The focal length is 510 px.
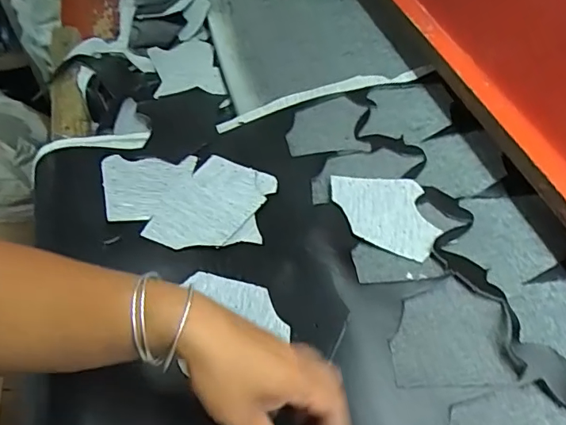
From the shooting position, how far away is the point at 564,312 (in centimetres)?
47.4

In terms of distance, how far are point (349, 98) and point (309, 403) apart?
16.96 inches

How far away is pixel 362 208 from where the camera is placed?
21.55 inches

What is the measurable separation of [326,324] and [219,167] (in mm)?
237

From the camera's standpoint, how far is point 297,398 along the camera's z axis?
0.352 m

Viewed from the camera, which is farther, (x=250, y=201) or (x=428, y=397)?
(x=250, y=201)

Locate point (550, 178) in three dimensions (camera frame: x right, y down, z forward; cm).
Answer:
(25.7, -3.3, 48.6)

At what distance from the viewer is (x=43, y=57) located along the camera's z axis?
3.311ft

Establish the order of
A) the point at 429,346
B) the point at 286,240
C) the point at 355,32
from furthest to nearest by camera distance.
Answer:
the point at 355,32 → the point at 286,240 → the point at 429,346

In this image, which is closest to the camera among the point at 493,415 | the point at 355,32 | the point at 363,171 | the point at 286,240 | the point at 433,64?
the point at 493,415

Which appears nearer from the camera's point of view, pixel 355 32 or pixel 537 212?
pixel 537 212

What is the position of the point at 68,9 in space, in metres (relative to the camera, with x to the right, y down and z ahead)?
(-0.372, -0.351, 0.877)

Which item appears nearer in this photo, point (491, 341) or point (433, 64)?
point (491, 341)

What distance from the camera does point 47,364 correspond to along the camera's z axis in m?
0.348

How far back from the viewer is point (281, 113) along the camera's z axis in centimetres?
65.7

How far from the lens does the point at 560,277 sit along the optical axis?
0.496 m

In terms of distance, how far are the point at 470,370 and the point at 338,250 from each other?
0.531ft

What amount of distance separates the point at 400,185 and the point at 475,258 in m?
0.115

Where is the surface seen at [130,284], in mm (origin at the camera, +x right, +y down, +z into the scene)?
(-106, 50, 351)

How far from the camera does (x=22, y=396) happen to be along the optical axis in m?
0.420

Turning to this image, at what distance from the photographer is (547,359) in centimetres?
42.6

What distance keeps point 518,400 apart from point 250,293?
24.9 centimetres

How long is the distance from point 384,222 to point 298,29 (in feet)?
1.444
